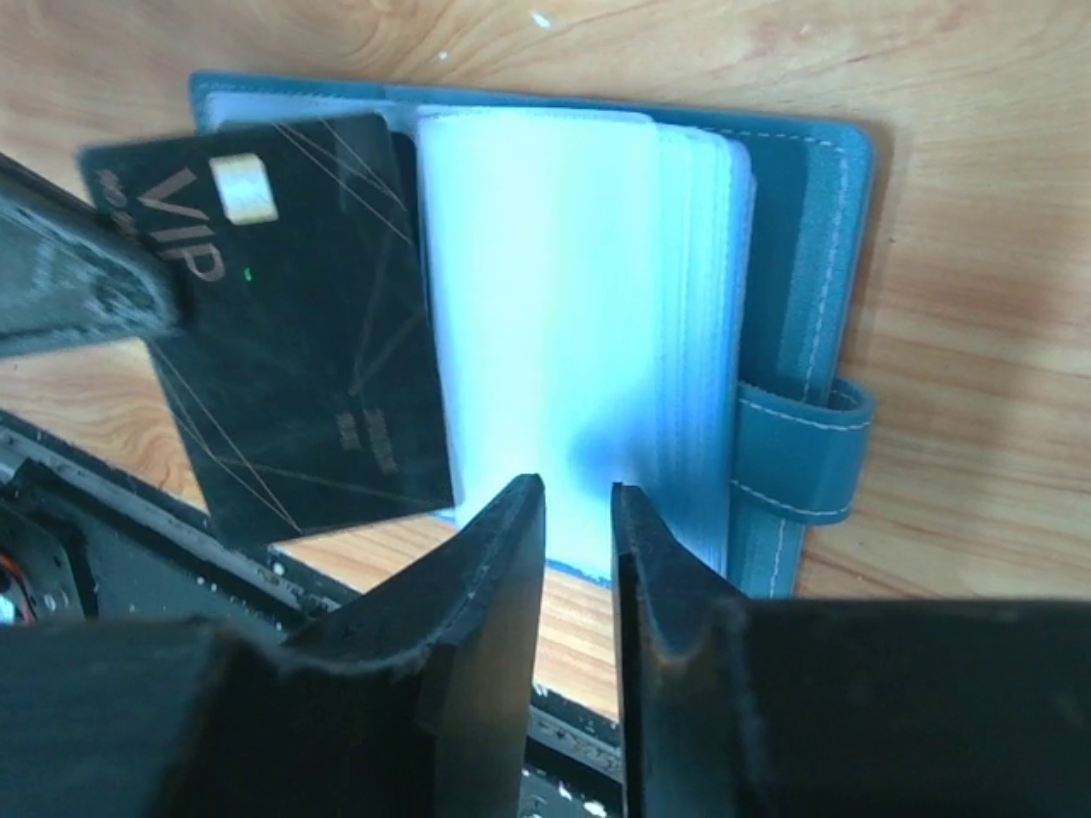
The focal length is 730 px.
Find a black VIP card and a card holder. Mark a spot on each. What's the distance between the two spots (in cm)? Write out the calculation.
Black VIP card: pixel (268, 205), depth ≈ 13.5 cm
Card holder: pixel (805, 409), depth ≈ 11.8 cm
Offset in the image plane ≈ 10.2 cm
Depth offset = 13.5 − 11.8 = 1.7 cm
Distance = √(offset in the image plane² + depth offset²) = √(10.2² + 1.7²) = 10.3 cm
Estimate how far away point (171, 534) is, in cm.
30.2
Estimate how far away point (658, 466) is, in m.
0.136
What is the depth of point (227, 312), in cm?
14.1
